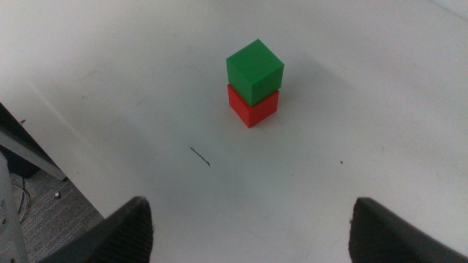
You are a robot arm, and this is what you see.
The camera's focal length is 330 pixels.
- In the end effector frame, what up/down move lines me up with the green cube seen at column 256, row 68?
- up by 1.0 cm
